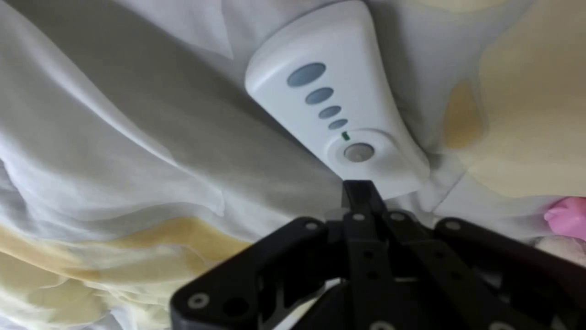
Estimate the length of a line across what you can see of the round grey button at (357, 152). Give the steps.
Physical size: about 1.5 cm
Endpoints: (344, 155), (373, 149)
Size in the image = sqrt((373 - 344)^2 + (155 - 149)^2) = 30 px
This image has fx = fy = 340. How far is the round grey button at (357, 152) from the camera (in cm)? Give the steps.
Depth = focal length * physical size / size in the image = 340 * 1.5 / 30 = 17.0 cm
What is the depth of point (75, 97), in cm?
13.3
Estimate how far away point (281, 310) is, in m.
0.107
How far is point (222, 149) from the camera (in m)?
0.170
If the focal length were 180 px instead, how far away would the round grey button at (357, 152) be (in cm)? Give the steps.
Depth = focal length * physical size / size in the image = 180 * 1.5 / 30 = 9.0 cm
